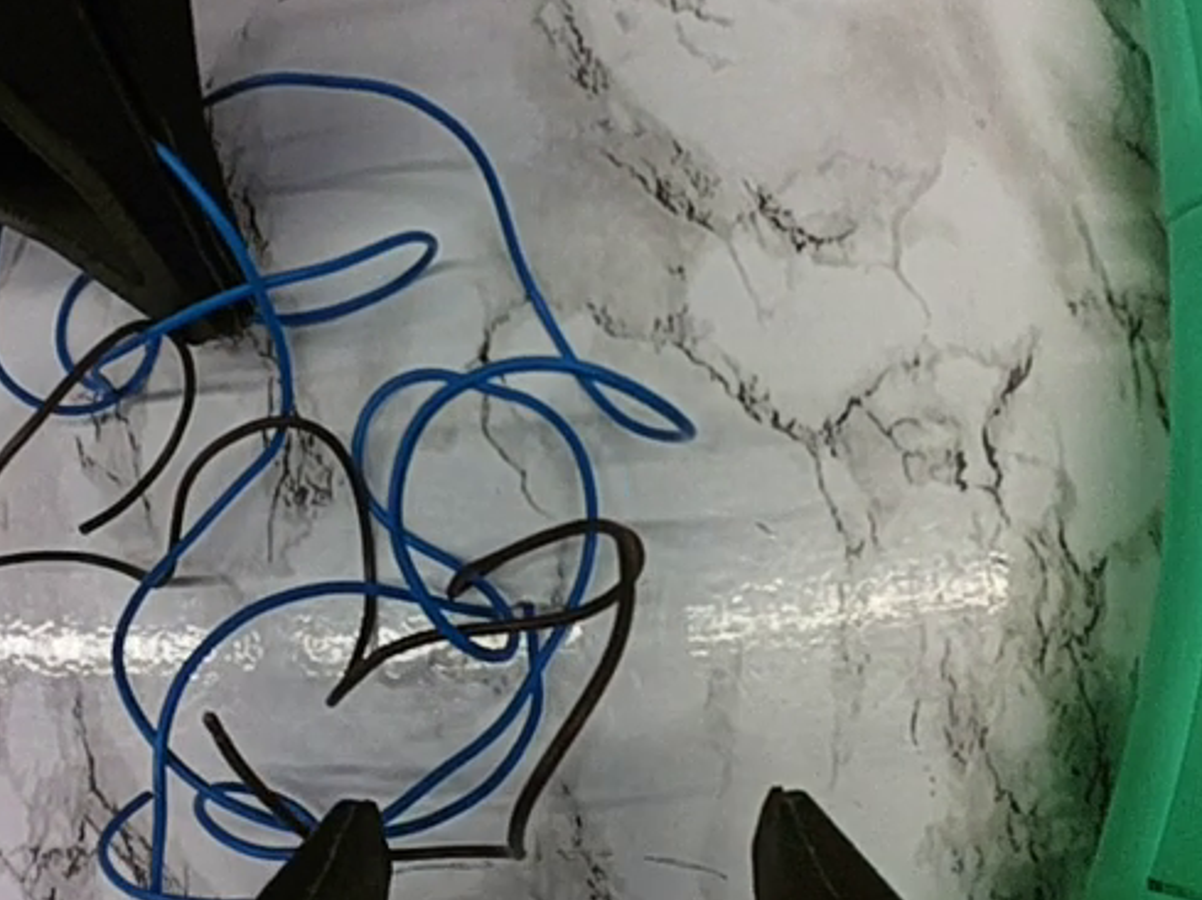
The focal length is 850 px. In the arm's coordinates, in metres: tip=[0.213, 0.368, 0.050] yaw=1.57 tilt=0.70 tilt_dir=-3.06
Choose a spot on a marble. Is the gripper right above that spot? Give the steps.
Marble: pixel (800, 87)
Spot straight below the gripper: (589, 782)
Gap right in the image: about 0.044 m
Gap up in the image: about 0.126 m
Image right, in the arm's axes = (cos(yaw), sin(yaw)) = (cos(1.57), sin(1.57)) = (0.001, 1.000)
Image up, in the arm's axes = (-sin(yaw), cos(yaw)) = (-1.000, 0.001)
Move = gap right * image right + gap up * image up = 0.044 * (0.001, 1.000) + 0.126 * (-1.000, 0.001) = (-0.126, 0.044) m
Goal = tip + move = (0.213, 0.368) + (-0.126, 0.044) = (0.087, 0.412) m
Distance to move = sqrt((-0.126)^2 + 0.044^2) = 0.133 m
Lined up (within 0.02 m)? 0.133 >= 0.02, so no
